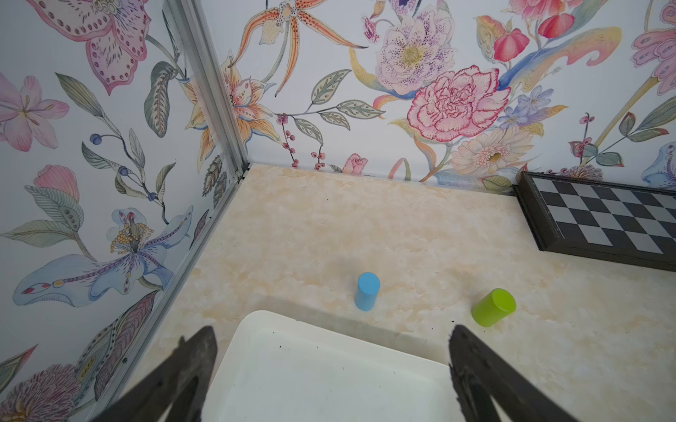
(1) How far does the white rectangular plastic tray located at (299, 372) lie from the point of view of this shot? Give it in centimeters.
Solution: 29.4 cm.
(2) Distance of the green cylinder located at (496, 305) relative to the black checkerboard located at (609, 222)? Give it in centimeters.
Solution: 30.8 cm.
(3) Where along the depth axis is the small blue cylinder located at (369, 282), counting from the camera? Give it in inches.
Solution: 12.3 in.
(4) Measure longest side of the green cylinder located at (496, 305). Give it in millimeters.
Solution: 59 mm.
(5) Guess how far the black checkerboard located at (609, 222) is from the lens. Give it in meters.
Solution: 0.409 m.
